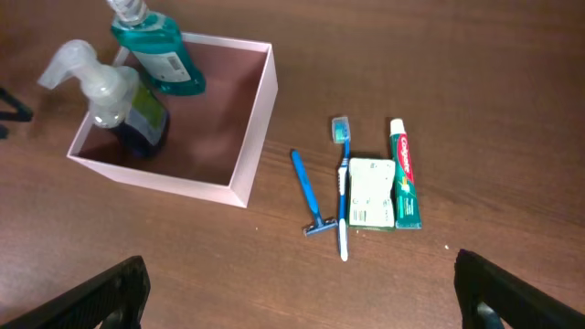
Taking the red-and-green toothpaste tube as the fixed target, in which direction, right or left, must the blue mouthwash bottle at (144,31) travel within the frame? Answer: right
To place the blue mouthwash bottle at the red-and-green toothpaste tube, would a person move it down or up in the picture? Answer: down
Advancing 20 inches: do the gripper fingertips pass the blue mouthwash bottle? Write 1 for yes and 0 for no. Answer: 1
